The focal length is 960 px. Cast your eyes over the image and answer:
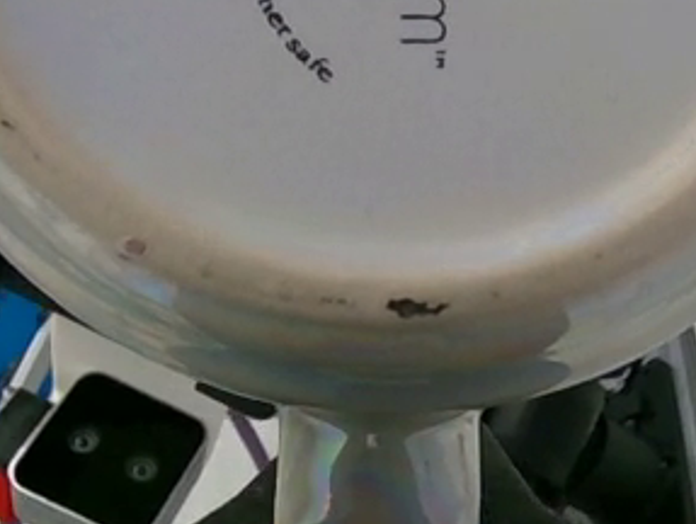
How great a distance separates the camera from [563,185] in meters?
0.075

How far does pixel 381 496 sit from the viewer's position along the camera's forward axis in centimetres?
8.7

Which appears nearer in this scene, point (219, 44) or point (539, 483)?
point (219, 44)

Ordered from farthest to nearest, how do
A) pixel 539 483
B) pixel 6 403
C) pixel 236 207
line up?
1. pixel 539 483
2. pixel 6 403
3. pixel 236 207

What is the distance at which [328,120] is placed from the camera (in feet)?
0.246

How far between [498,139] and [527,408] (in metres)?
0.467

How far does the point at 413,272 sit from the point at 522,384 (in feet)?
0.049

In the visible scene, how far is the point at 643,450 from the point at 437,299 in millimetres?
548

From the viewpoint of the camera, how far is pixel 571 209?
0.243ft

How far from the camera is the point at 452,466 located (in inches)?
3.51

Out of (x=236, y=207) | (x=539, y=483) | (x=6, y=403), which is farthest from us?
(x=539, y=483)

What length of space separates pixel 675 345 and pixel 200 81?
2.068 ft

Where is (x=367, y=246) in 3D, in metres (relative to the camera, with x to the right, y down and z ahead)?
(0.002, -0.001, 0.072)

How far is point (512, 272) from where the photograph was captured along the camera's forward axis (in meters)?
0.072

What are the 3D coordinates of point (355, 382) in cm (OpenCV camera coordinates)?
(0.1, 1.0, 7.5)

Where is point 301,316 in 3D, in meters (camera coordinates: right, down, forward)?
(-0.003, 0.004, 0.071)

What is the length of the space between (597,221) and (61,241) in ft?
0.134

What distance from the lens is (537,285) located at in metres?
0.072

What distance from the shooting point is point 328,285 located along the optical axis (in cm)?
7.1

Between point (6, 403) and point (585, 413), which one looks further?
point (585, 413)

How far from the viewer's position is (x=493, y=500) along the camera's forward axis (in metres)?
0.104

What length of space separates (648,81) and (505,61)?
0.039 ft

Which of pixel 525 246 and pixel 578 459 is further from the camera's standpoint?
pixel 578 459
